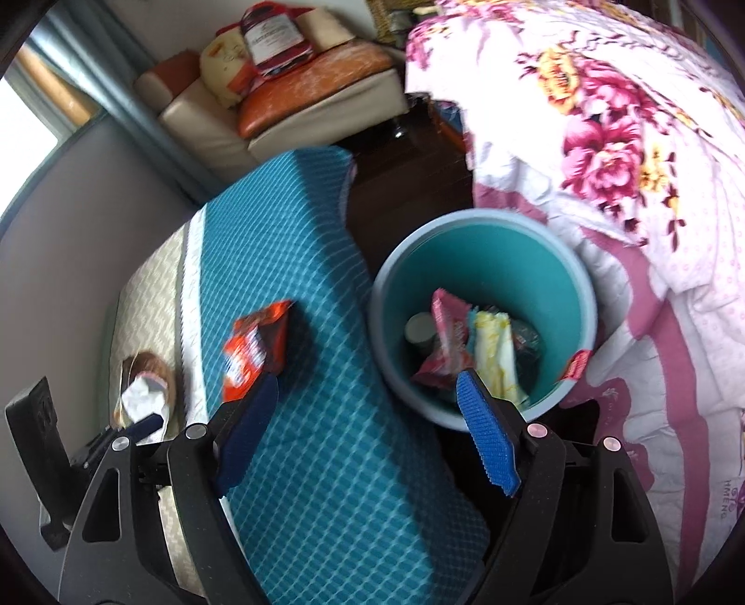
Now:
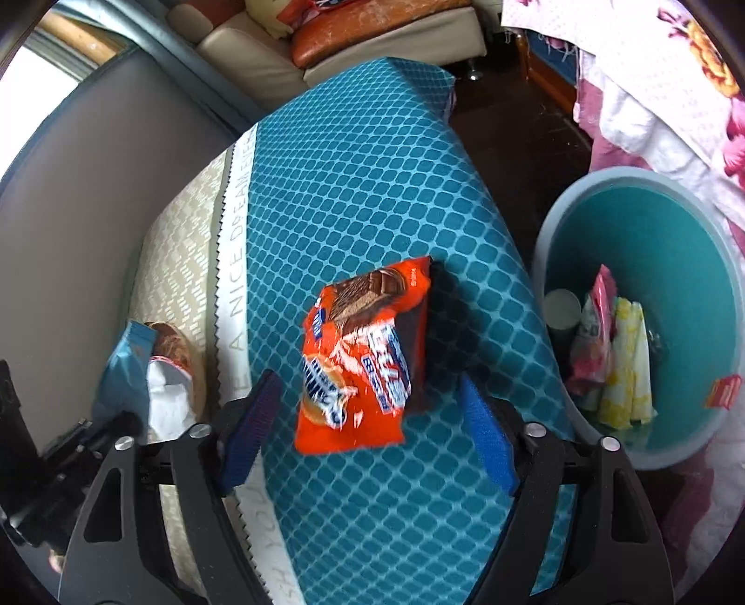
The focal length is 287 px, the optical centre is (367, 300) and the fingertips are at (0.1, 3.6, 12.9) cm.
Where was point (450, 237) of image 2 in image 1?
[303, 287]
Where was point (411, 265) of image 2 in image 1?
[277, 305]
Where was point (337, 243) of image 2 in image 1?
[249, 297]
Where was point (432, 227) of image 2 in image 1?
[295, 283]
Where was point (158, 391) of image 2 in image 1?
[143, 395]
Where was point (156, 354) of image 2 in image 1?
[142, 372]
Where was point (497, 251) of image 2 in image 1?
[325, 293]
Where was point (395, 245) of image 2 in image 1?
[277, 295]
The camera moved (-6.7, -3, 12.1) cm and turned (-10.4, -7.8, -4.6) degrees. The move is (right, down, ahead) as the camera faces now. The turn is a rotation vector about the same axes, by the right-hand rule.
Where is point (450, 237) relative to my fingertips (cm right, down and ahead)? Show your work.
Same point in image 1: (303, 287)
Lens distortion: small
With the camera's turn undone = (303, 287) rotated by (10.4, 7.8, 4.6) degrees = (345, 231)
Disparity in x = 345 - 450 = -105 px
Pixels from centre = 345 - 367 = -22 px
Depth = (focal length * move right - pixels from centre * move ahead) / disparity = (287 * (-6.7) - (-22) * 12.1) / (-105) = (-1922.9 - (-266.2)) / (-105) = -1656.7 / (-105) = 15.8 cm
Right of the camera ≈ 4.8 cm
Down from the camera ≈ -3.6 cm
From the fingertips = (right, down, depth) - fingertips = (4.8, -3.6, 15.8) - (0.1, 3.6, 12.9) = (4.7, -7.2, 2.9) cm
Would the fingertips close on that exact spot? no
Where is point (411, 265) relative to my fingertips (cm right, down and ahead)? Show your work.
Same point in image 1: (277, 305)
Lens distortion: small
With the camera's turn undone = (277, 305) rotated by (10.4, 7.8, 4.6) degrees = (319, 248)
Disparity in x = 319 - 411 = -92 px
Pixels from centre = 319 - 367 = -48 px
Depth = (focal length * move right - pixels from centre * move ahead) / disparity = (287 * (-6.7) - (-48) * 12.1) / (-92) = (-1922.9 - (-580.8)) / (-92) = -1342.1 / (-92) = 14.6 cm
Right of the camera = (x - centre x) * depth / focal length = (411 - 367) * 14.6 / 287 = 2.2 cm
Down from the camera = (y - centre y) * depth / focal length = (265 - 300) * 14.6 / 287 = -1.8 cm
From the fingertips = (right, down, depth) - fingertips = (2.2, -1.8, 14.6) - (0.1, 3.6, 12.9) = (2.1, -5.4, 1.7) cm
Would the fingertips close on that exact spot? no
